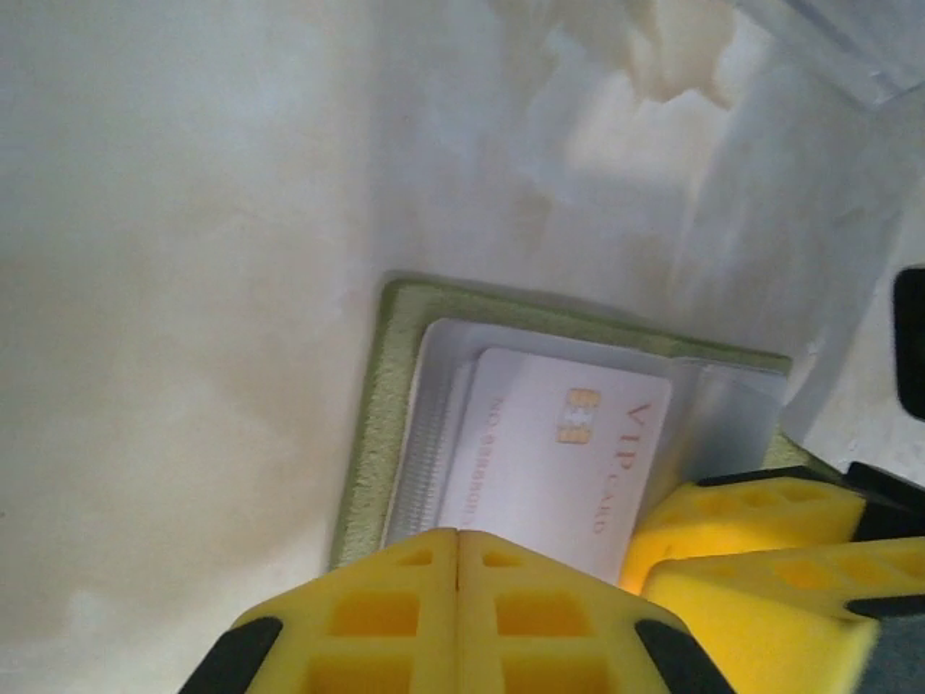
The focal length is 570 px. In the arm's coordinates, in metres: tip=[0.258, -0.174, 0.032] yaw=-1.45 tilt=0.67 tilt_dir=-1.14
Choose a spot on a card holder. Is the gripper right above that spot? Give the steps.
Card holder: at (379, 398)
Going straight down, the gripper lands at: (402, 514)
Offset right in the picture ≈ -0.002 m
Offset up in the picture ≈ 0.023 m
Picture right, in the arm's axes = (cos(yaw), sin(yaw)) = (cos(-1.45), sin(-1.45)) = (0.121, -0.993)
Picture up, in the arm's axes = (-sin(yaw), cos(yaw)) = (0.993, 0.121)
Move = offset right · picture right + offset up · picture up = -0.002 · (0.121, -0.993) + 0.023 · (0.993, 0.121) = (0.023, 0.005) m
Goal = tip + move = (0.258, -0.174) + (0.023, 0.005) = (0.281, -0.169) m
Distance to move = √(0.023² + 0.005²) = 0.024 m
Lined up (within 0.02 m)? 0.024 ≥ 0.02, so no
